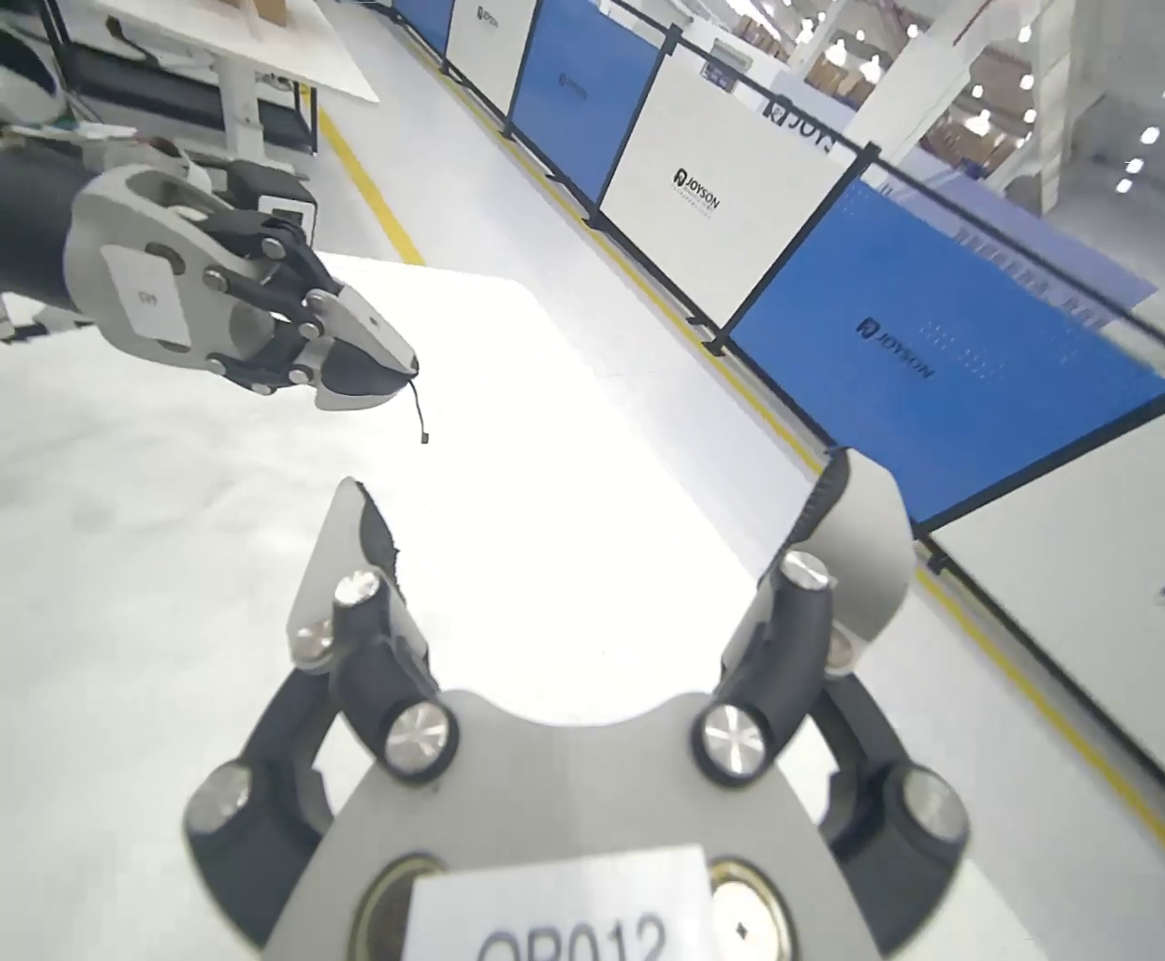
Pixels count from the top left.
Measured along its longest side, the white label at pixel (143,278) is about 1.7 inches.
